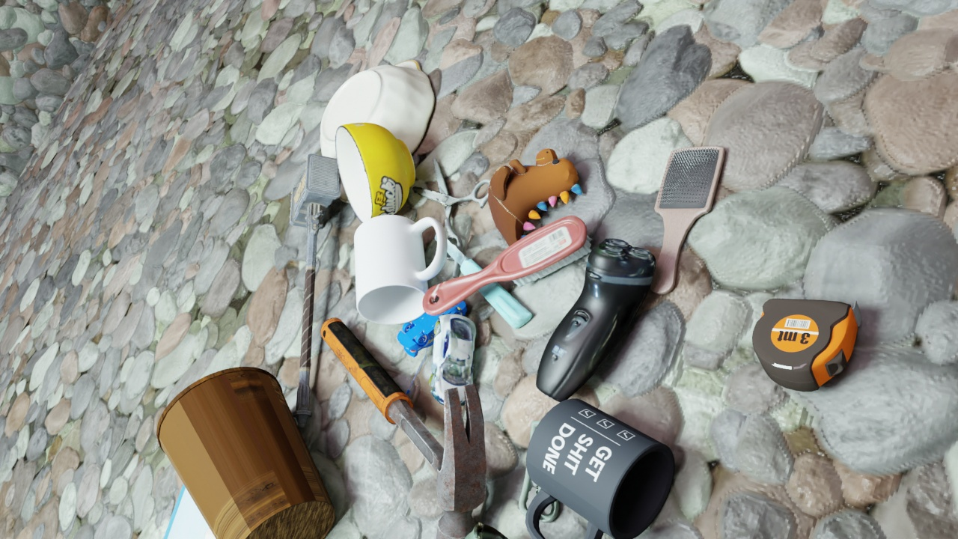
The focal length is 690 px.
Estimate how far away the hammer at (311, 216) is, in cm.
81.7
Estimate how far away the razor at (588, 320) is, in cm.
54.8
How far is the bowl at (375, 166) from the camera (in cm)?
79.8
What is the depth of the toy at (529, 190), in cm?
65.6
